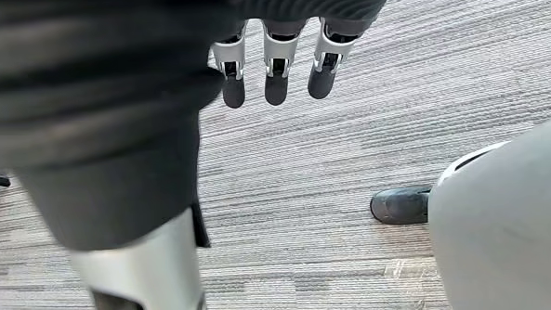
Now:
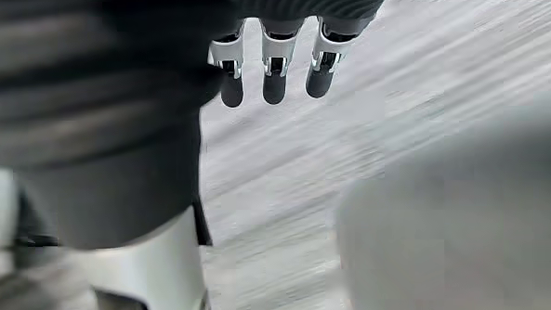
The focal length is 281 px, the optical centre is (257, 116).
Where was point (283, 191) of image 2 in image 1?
[205, 200]
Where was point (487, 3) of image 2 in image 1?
[417, 87]
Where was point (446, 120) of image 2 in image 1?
[348, 181]
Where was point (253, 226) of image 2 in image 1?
hidden
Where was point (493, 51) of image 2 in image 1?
[406, 133]
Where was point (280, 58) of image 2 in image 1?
on the gripper
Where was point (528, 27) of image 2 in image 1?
[442, 121]
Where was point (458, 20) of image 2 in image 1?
[387, 95]
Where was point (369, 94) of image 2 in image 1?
[296, 138]
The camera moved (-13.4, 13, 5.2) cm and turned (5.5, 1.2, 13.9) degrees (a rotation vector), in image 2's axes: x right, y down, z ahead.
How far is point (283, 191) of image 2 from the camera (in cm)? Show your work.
In image 1: (205, 200)
Lens distortion: small
Without the rotation = (205, 200) rotated by (-5.5, -1.2, -13.9) degrees = (223, 242)
Disparity in x = 223 − 283 = -60 px
Pixels from centre = 223 − 257 = -34 px
Depth = (focal length × move right − pixels from centre × move ahead) / disparity = (281 × (-13.4) − (-34) × 5.2) / (-60) = (-3765.4 − (-176.8)) / (-60) = -3588.6 / (-60) = 59.8 cm
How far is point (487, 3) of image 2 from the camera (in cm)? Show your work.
In image 1: (417, 87)
Lens distortion: small
Without the rotation = (417, 87) rotated by (-5.5, -1.2, -13.9) degrees = (399, 78)
Disparity in x = 399 − 487 = -88 px
Pixels from centre = 399 − 257 = 142 px
Depth = (focal length × move right − pixels from centre × move ahead) / disparity = (281 × (-13.4) − 142 × 5.2) / (-88) = (-3765.4 − 738.4) / (-88) = -4503.8 / (-88) = 51.2 cm
